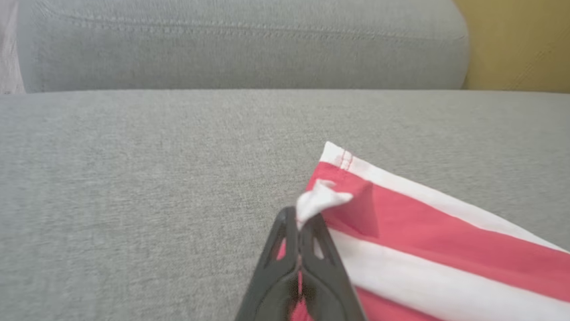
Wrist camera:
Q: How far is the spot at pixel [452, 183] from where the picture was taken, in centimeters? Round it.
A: roughly 20 cm
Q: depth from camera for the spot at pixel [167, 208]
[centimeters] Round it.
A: roughly 16 cm
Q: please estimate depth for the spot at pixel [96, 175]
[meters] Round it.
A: roughly 0.16 m
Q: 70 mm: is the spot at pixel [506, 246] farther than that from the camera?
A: yes
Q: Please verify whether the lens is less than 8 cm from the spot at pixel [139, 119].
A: no
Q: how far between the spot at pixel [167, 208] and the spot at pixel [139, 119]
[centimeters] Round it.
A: roughly 7 cm
